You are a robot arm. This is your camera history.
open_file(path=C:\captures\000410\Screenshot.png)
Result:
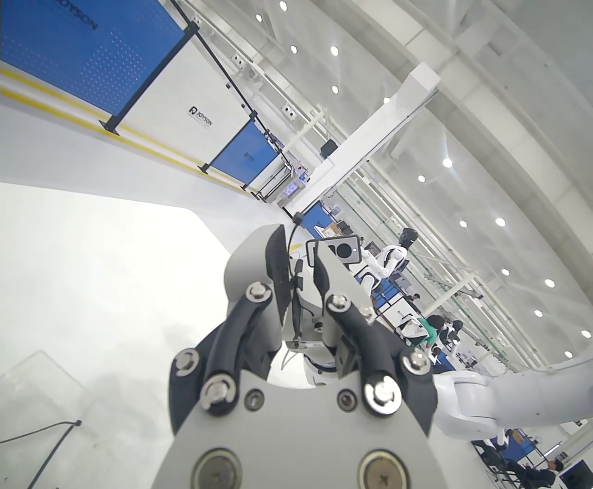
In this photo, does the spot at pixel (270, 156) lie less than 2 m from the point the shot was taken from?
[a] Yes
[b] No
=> [b]
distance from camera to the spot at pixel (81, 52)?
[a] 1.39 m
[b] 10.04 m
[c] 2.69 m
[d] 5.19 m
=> [a]
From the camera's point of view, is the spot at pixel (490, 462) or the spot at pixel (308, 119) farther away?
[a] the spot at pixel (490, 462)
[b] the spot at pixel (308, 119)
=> [b]
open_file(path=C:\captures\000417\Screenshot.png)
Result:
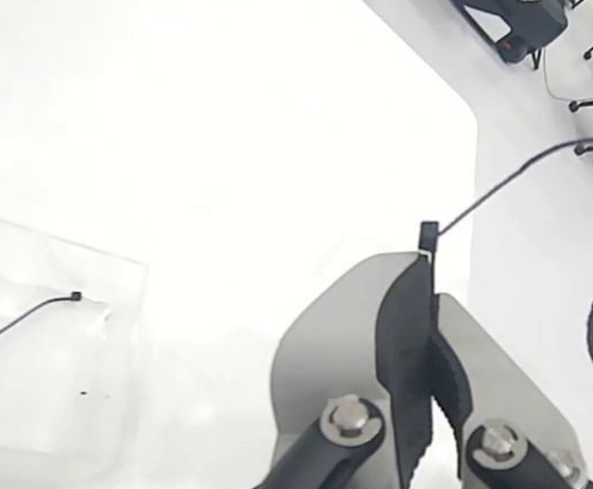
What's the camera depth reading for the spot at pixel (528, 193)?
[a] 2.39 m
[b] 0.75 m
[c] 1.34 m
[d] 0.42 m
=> [a]
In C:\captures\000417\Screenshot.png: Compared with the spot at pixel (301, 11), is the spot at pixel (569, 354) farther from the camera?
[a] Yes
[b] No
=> [a]
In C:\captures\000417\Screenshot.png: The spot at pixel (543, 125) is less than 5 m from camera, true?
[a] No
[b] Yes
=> [b]
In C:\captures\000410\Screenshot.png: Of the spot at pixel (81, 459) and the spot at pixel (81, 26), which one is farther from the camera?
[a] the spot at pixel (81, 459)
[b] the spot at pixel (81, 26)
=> [b]
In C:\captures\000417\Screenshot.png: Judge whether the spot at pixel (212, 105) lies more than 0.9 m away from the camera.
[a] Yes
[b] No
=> [b]
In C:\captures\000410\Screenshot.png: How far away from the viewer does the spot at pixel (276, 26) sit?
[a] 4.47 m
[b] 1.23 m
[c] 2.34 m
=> [a]
